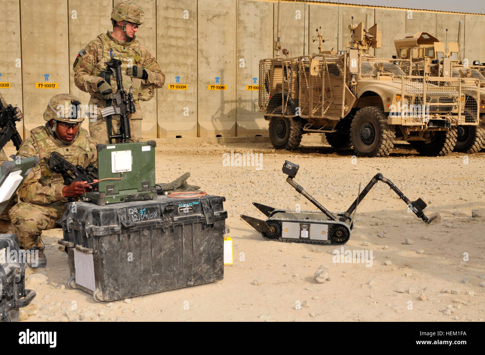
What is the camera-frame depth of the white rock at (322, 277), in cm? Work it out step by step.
Edge pixels: (314, 276), (329, 276)
True size parallel to the image plane ≈ 10.8 cm
Apparent size = 329 - 314 = 15 px
Focal length ≈ 620 px
Depth = focal length * true size / apparent size = 620 * 10.8 / 15 = 446.4 cm
